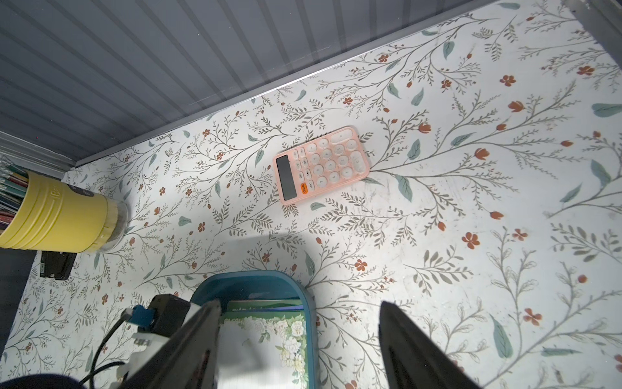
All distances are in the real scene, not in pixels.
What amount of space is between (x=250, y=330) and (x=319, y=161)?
0.243 meters

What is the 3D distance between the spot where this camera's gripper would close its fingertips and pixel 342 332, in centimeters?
21.1

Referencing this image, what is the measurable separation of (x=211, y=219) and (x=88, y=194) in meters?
0.233

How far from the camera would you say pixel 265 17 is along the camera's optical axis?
37.3 cm

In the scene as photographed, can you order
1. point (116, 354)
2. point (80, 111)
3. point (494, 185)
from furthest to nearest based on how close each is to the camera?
point (80, 111), point (116, 354), point (494, 185)

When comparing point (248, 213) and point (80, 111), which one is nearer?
point (248, 213)

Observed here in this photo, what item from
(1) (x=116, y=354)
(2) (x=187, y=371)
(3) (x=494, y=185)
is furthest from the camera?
(1) (x=116, y=354)

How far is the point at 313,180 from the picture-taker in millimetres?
332

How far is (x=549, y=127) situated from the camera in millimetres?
264

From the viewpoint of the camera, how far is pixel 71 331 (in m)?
0.417

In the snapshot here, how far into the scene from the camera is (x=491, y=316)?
0.228 meters

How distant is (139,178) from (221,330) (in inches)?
14.93

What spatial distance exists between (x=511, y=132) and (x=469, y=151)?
0.169 feet

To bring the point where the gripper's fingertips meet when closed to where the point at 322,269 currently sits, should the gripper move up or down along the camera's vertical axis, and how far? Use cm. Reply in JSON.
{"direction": "down", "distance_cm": 5.0}

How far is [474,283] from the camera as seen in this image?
0.792 feet

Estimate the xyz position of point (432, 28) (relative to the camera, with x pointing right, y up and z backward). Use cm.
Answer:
(22.0, 25.3, -36.3)

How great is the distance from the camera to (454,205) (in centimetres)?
27.2

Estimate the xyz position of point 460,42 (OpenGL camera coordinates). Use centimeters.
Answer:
(24.9, 21.5, -33.9)

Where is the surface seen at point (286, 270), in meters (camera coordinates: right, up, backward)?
(-0.022, -0.108, -0.316)

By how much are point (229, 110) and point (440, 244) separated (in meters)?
0.441

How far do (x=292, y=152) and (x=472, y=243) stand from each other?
10.54 inches

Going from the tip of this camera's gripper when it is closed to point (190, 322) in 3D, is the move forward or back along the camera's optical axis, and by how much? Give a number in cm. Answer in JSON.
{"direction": "back", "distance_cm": 1.8}

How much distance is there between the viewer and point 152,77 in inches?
17.60

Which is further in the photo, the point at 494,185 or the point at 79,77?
the point at 79,77

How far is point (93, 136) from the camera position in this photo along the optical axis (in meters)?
0.571

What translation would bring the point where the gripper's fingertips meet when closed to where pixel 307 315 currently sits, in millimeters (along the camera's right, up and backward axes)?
(7, -80, -150)

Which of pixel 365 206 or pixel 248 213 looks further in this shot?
pixel 248 213
